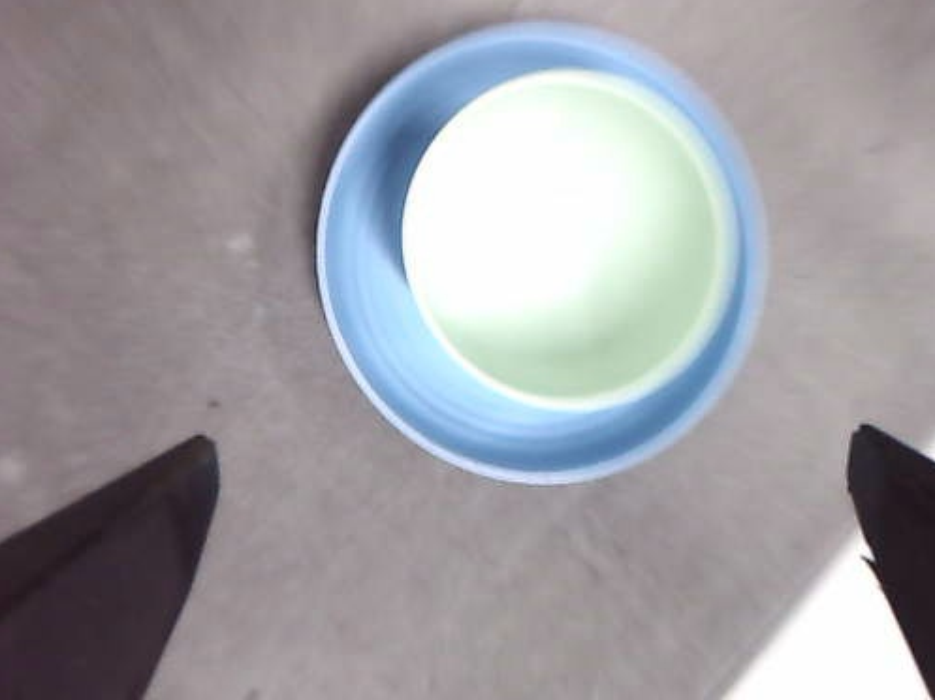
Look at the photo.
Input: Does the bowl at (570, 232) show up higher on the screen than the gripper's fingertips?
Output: yes
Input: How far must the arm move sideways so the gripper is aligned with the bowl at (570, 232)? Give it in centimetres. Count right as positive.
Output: 1.5
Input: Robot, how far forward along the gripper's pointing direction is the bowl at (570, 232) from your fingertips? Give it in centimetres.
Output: 27.2
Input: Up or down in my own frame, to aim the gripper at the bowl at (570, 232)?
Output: down
